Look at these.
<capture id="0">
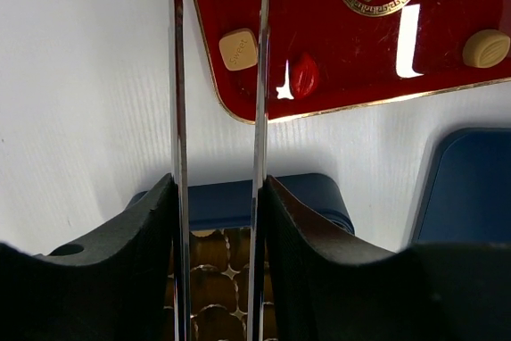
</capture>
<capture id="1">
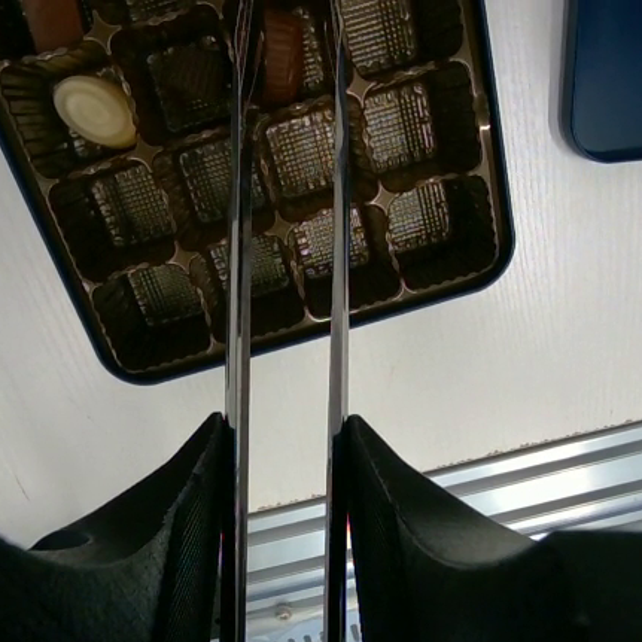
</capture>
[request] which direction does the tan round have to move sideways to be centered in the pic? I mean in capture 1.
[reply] right
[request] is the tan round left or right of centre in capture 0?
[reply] right
